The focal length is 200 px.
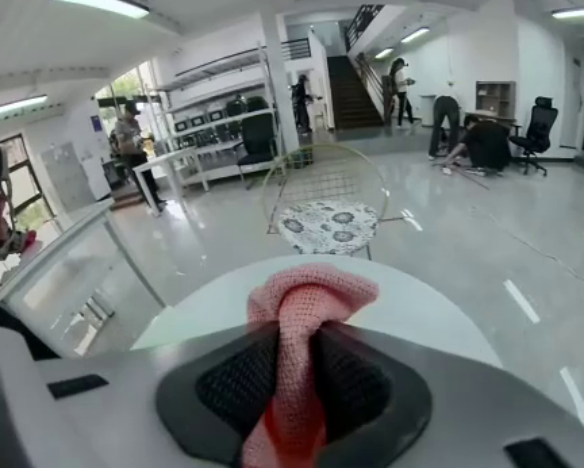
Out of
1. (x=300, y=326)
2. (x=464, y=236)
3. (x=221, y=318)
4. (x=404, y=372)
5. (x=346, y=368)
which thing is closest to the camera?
(x=404, y=372)

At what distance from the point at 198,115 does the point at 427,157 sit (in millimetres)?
3722

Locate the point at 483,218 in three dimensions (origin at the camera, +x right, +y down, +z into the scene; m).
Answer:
(1.636, -0.111, 1.354)

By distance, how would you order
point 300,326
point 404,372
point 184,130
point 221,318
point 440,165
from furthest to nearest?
point 184,130, point 440,165, point 221,318, point 300,326, point 404,372

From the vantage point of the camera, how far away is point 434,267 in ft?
3.680

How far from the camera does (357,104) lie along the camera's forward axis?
4476mm

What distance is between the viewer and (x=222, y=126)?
9.569 feet

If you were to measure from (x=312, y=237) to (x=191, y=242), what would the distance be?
5.042 feet

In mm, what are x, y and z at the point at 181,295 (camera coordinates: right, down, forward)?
(-761, 431, 1304)

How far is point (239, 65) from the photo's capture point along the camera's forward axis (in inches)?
101.56

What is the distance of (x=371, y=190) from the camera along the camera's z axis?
2144mm

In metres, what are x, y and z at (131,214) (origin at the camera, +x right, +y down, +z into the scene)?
(-2.749, -0.303, 3.002)

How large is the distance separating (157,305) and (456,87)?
5.348 m

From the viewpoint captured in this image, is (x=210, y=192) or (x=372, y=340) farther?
(x=210, y=192)

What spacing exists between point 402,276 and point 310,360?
26.4 cm

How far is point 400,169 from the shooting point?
8.281 feet

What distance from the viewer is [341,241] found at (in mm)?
716

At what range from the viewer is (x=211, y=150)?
2.955 m

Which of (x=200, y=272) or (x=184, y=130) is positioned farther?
(x=184, y=130)

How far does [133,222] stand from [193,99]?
209.8 centimetres

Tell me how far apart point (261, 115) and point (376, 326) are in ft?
10.029

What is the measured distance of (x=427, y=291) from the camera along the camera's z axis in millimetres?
268

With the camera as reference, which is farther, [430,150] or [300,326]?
[430,150]
